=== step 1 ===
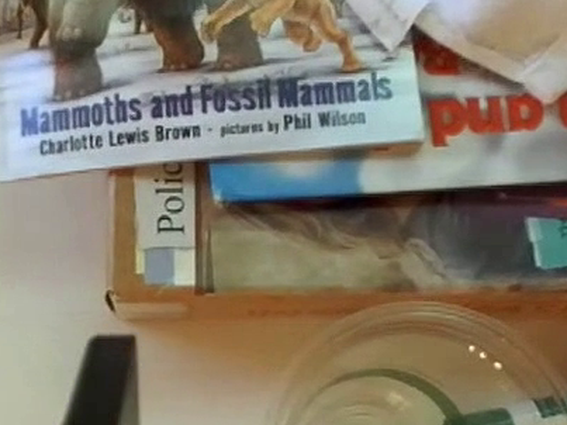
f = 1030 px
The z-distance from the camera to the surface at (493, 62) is 0.35 m.
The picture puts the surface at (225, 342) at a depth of 0.40 m.
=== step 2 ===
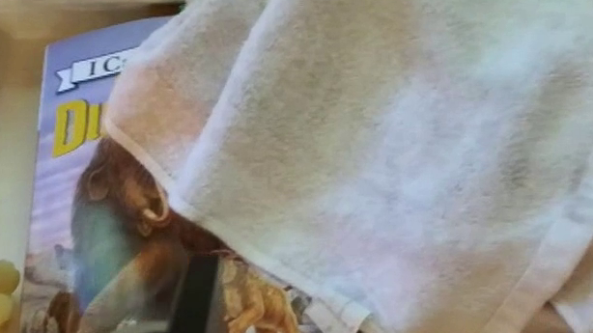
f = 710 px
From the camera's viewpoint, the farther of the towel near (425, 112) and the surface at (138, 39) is the surface at (138, 39).
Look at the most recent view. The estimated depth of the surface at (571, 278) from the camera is 0.29 m.
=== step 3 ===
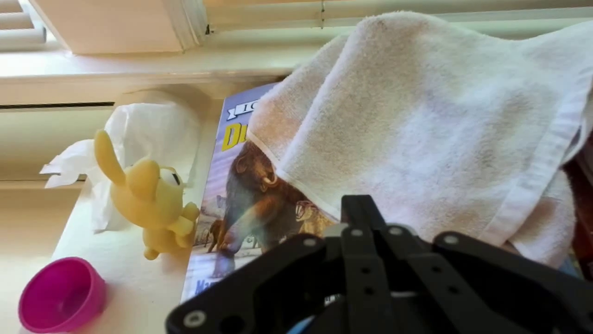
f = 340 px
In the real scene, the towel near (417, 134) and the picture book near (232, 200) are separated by 0.15 m, point to point.
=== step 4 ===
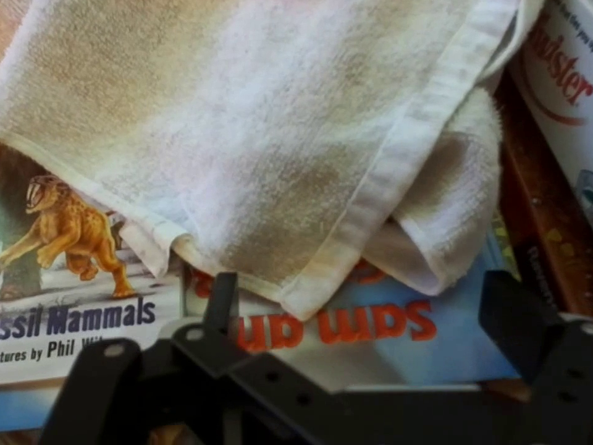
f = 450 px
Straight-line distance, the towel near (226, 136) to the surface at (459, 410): 0.12 m.
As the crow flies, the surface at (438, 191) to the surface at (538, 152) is 0.10 m.
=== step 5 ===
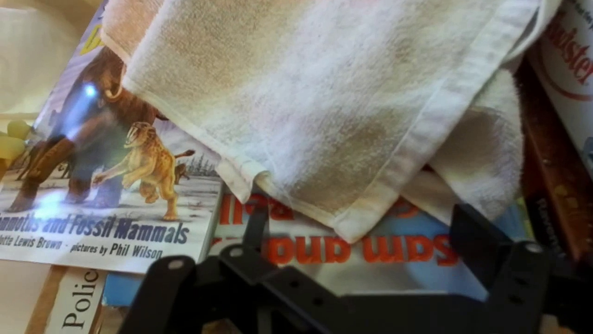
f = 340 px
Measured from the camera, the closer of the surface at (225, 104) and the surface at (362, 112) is the surface at (362, 112).
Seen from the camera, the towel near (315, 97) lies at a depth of 0.16 m.
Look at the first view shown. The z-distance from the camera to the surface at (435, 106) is 0.35 m.
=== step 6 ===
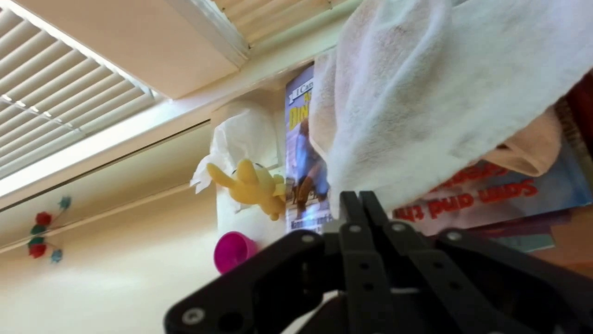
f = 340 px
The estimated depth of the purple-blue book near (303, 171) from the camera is 0.40 m.
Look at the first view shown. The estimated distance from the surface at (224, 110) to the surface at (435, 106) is 0.07 m.
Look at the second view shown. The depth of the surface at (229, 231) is 0.30 m.
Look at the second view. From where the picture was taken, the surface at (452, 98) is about 0.32 m away.
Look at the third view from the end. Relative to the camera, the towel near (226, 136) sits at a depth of 0.17 m.
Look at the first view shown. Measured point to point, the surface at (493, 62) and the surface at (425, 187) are 0.05 m apart.
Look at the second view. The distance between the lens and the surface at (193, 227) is 0.32 m.
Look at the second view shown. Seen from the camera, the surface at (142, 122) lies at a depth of 0.33 m.
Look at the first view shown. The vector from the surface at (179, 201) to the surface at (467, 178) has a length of 0.10 m.
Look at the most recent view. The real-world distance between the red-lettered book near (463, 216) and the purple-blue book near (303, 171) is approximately 0.18 m.
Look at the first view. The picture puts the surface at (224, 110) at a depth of 0.34 m.
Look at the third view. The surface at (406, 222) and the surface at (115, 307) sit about 0.25 m from each other.
